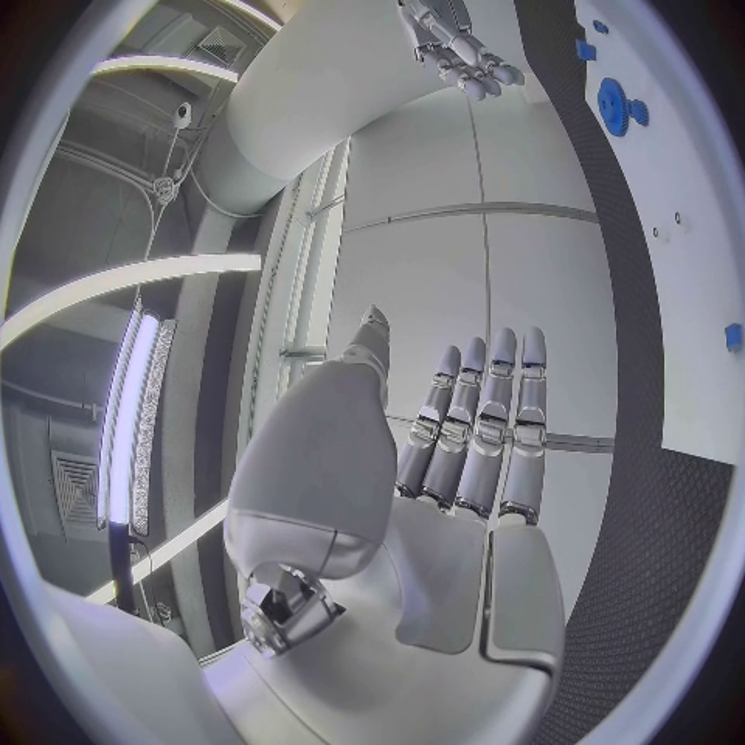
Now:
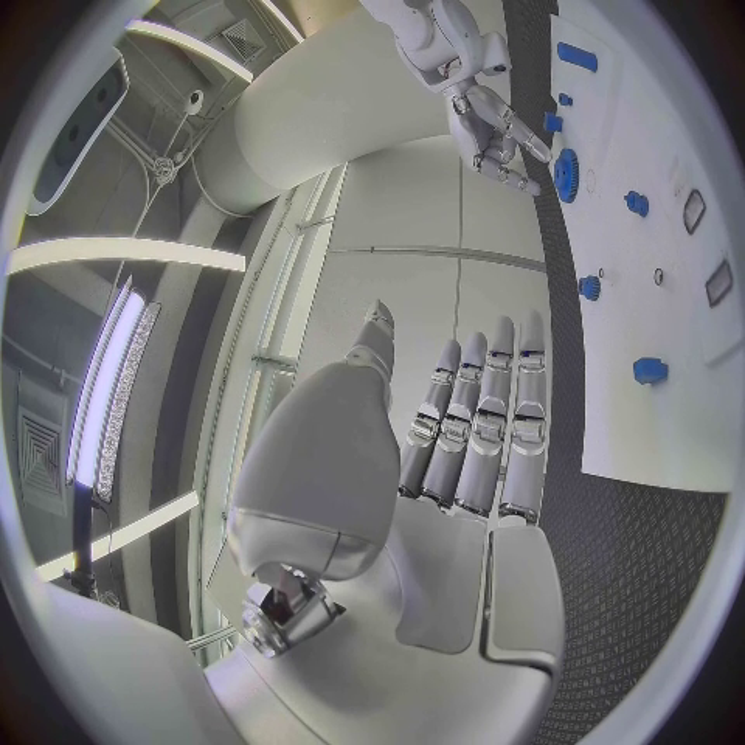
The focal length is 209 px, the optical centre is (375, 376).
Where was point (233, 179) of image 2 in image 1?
[236, 181]
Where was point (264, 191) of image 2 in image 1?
[269, 186]
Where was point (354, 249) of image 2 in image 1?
[370, 224]
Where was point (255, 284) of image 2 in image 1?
[273, 280]
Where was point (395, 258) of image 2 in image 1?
[414, 226]
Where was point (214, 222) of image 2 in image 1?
[225, 227]
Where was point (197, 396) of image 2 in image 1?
[230, 400]
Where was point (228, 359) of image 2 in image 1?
[256, 359]
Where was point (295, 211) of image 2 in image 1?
[304, 199]
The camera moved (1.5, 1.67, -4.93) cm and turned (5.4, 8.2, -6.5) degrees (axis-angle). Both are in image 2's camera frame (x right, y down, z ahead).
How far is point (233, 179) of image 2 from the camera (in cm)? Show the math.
In image 1: (236, 181)
Lens distortion: too large to triangulate
Depth ≈ 134.6 cm
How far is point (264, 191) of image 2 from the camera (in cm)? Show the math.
In image 1: (269, 186)
Lens distortion: too large to triangulate
Depth ≈ 153.6 cm
